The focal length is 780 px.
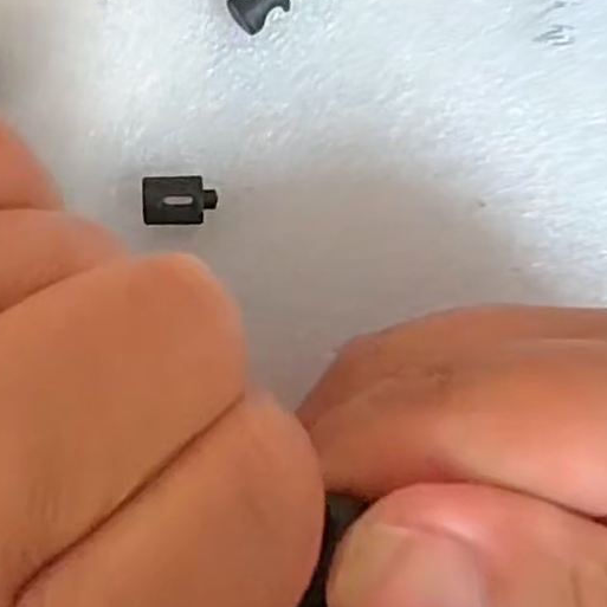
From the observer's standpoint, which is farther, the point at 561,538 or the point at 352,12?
the point at 352,12

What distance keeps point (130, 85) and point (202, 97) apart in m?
0.015

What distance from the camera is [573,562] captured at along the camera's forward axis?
0.098 m

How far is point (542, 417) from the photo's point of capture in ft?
0.338

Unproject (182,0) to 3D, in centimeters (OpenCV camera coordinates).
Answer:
(-2.5, -6.3, 15.6)

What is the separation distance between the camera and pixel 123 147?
0.158m

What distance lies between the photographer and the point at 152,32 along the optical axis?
0.156 m

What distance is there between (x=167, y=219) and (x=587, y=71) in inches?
3.56

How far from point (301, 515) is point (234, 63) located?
0.105 m

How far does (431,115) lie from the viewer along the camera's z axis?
0.543ft

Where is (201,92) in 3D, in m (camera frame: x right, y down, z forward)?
(-0.021, -0.044, 0.159)

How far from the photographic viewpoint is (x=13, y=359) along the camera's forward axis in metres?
0.073

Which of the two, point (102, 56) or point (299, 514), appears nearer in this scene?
point (299, 514)

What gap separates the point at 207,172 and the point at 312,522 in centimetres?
9.3

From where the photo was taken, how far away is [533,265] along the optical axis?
6.76 inches

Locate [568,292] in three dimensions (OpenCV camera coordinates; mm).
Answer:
(53, -3, 173)

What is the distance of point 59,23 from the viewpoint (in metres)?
0.153

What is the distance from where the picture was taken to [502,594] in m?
0.094

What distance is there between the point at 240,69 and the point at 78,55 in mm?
34

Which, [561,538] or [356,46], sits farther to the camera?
[356,46]
